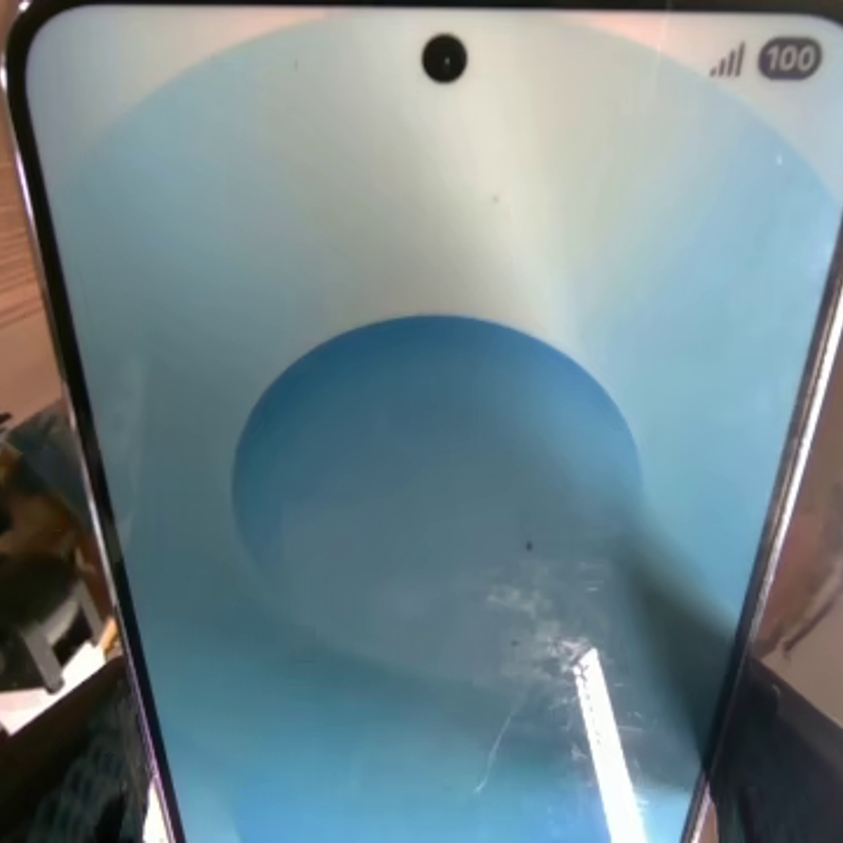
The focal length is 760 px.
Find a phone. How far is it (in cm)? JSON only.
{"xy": [448, 242], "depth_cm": 6.9}
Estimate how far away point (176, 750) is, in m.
0.092
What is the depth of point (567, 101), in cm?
6.4
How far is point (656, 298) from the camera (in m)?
0.070
